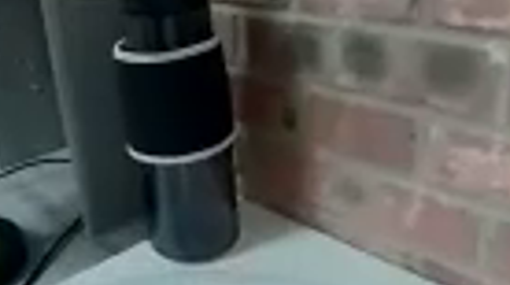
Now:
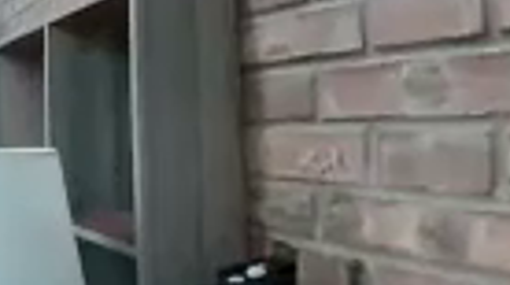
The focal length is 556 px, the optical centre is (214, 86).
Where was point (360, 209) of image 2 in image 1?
out of view
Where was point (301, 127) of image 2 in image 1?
out of view
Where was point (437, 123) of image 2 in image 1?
out of view
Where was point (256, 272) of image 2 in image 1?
out of view
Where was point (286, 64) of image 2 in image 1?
out of view
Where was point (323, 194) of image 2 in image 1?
out of view
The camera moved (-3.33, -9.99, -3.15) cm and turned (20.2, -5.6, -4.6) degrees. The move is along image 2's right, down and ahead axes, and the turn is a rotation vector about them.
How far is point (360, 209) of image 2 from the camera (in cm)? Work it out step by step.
Same point in image 1: out of view, so can't triangulate
Depth by eye ≈ 48.8 cm
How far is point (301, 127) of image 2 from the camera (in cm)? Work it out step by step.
Same point in image 1: out of view, so can't triangulate
Depth by eye ≈ 55.5 cm
